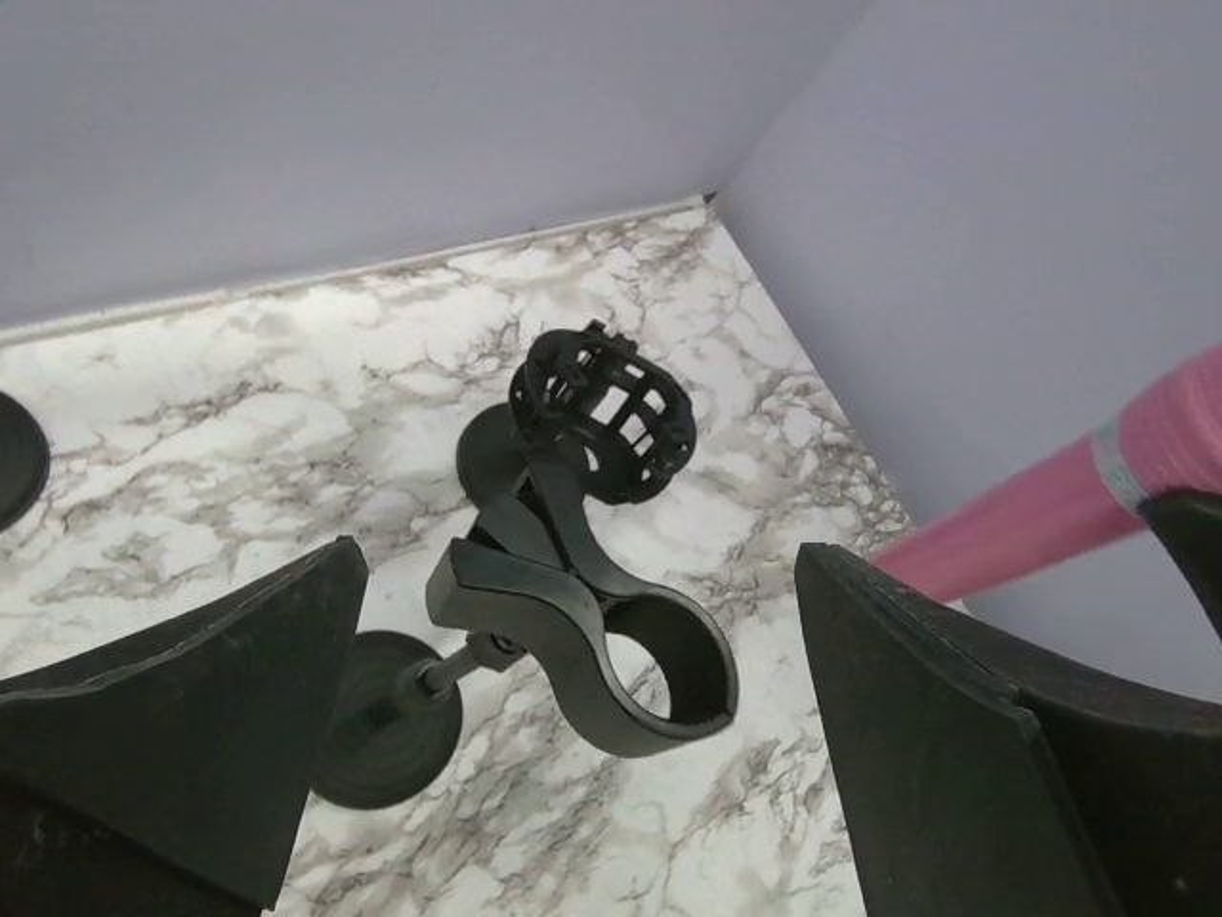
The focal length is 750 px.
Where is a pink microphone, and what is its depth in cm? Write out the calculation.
Location: (1075, 501)
Edges: (1049, 457), (1103, 545)
Size in pixels = sqrt((1103 - 1049)**2 + (545 - 457)**2) = 103 px
Physical size ~ 3.1 cm
Distance from the camera = focal length * physical size / size in pixels = 750 * 3.1 / 103 = 22.6 cm
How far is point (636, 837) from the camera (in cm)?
52.9
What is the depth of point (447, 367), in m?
0.61
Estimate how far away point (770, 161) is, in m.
0.82
